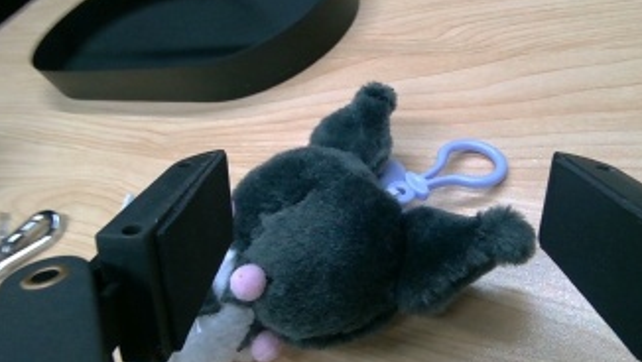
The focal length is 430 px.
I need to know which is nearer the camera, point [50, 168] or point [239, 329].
point [239, 329]
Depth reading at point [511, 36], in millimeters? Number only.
212
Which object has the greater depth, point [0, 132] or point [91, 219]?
point [0, 132]
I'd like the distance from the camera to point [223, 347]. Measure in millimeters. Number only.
137
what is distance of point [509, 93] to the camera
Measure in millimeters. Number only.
190
